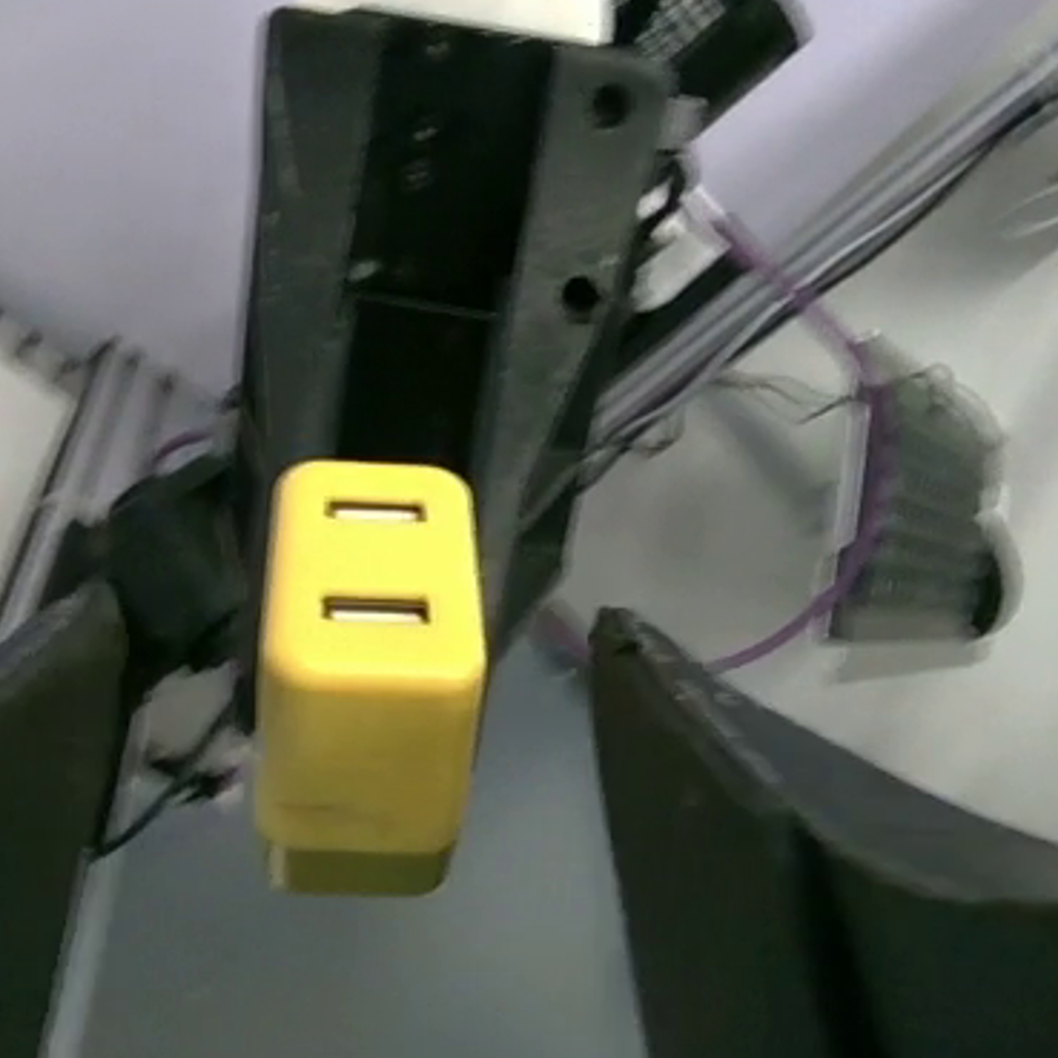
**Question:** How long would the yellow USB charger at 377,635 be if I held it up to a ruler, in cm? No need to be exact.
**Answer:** Looks like 5 centimetres.

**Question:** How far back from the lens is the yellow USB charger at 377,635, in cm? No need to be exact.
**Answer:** About 13 centimetres from the camera.

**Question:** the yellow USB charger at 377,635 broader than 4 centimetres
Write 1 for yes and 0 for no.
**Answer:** 0

